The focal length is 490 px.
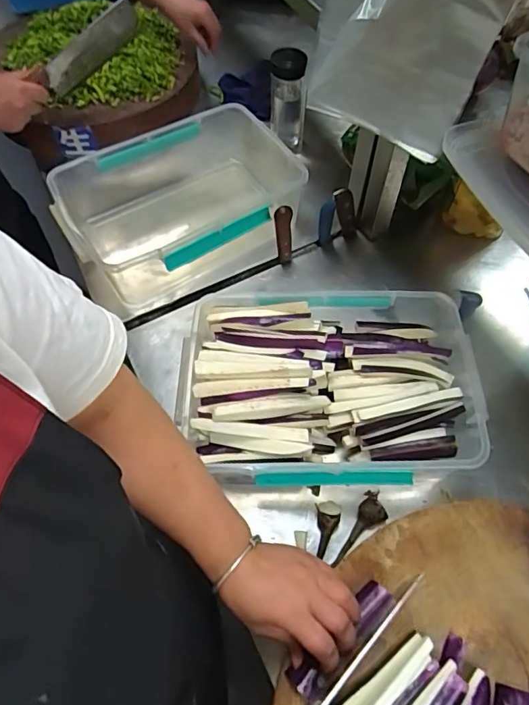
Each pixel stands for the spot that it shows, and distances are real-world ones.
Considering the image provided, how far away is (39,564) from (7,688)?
0.137ft

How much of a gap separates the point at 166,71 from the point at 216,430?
78.2cm

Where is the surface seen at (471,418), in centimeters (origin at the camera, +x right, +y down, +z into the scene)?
(26.2, 8.1, 62.5)

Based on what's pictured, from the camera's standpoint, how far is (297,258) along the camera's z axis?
0.877 m

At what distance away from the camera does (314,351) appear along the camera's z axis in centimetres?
65.9

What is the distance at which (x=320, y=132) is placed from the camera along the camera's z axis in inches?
39.17

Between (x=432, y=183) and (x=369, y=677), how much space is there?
713 mm

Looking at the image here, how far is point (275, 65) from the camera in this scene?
83.6 centimetres

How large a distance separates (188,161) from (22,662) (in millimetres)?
935

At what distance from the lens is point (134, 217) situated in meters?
0.913

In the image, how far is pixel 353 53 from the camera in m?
0.567

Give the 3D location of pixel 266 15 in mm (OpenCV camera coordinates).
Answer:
(5, -871, 1182)

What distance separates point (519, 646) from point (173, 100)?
1.029 metres

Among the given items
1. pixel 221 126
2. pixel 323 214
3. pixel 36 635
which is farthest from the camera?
pixel 221 126

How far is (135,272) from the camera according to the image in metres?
0.835

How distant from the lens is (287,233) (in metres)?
0.815

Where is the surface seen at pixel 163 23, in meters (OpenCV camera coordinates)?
(-0.223, -0.726, 1.023)

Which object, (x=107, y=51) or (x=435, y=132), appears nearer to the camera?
(x=435, y=132)

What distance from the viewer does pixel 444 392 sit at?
643 millimetres

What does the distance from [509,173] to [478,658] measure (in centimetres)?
51.1

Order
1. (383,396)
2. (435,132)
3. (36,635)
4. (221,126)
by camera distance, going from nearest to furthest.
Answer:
(36,635) → (435,132) → (383,396) → (221,126)

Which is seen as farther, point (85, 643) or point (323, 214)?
point (323, 214)

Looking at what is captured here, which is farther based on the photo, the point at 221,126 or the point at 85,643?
the point at 221,126
